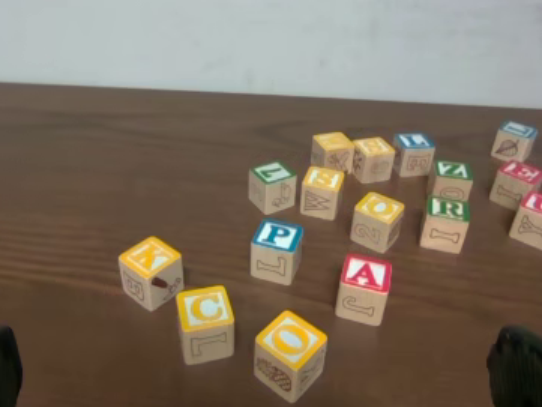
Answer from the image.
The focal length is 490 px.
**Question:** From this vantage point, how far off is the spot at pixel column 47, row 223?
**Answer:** 38.8 centimetres

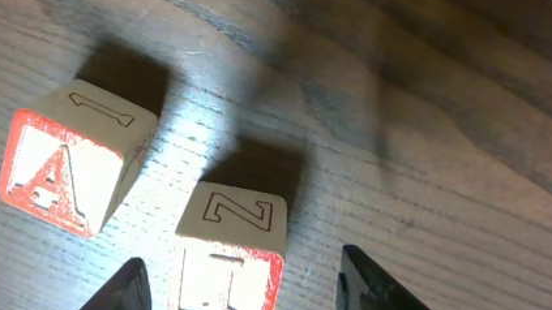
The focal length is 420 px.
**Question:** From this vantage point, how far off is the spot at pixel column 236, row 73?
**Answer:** 12.1 centimetres

